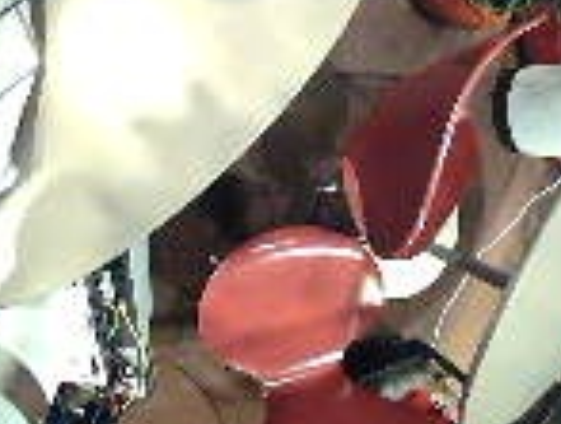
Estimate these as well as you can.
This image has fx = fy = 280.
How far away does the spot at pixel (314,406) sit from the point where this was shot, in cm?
Its depth is about 62.8 cm.

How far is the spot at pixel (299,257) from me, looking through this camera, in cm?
I'd say 67.7 cm.

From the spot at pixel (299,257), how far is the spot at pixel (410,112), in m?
About 0.418 m.

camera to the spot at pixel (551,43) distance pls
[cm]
The depth is 105.4 cm.

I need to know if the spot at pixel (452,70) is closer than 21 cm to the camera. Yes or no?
no

